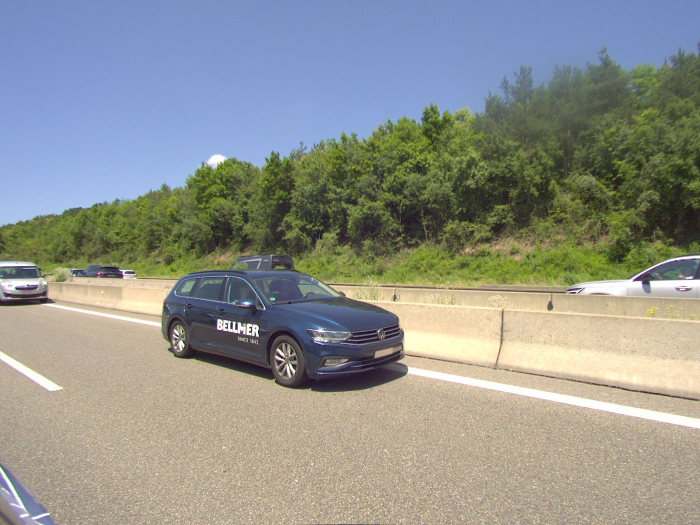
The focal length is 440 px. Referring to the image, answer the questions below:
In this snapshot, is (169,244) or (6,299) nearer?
(6,299)

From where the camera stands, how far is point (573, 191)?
33.4m

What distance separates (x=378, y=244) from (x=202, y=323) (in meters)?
40.2

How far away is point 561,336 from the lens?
226 inches

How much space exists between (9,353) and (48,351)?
2.01 feet

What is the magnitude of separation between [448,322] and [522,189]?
3346 cm

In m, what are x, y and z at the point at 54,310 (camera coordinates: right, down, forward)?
(-10.98, 1.75, 16.30)

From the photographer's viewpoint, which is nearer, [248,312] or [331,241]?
[248,312]

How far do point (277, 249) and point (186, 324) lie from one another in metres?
51.4

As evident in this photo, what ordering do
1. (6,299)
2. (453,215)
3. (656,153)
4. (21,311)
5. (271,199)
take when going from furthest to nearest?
(271,199) > (453,215) > (656,153) > (6,299) > (21,311)

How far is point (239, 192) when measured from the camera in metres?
63.6

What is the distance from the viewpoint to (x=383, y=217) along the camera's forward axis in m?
46.8

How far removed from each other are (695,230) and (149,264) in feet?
245

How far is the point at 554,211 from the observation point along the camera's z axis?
117ft

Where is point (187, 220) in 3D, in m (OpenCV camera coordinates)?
(-26.35, -6.67, 71.01)

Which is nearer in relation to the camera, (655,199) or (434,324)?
(434,324)

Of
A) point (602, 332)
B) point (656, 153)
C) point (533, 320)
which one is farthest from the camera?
point (656, 153)

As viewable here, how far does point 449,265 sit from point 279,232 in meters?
27.0

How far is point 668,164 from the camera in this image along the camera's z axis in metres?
27.7

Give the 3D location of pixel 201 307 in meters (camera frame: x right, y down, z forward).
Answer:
(-2.32, 0.69, 6.83)

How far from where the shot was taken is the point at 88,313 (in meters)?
15.4

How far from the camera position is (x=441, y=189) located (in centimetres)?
3881

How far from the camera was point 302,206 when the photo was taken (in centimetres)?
5270
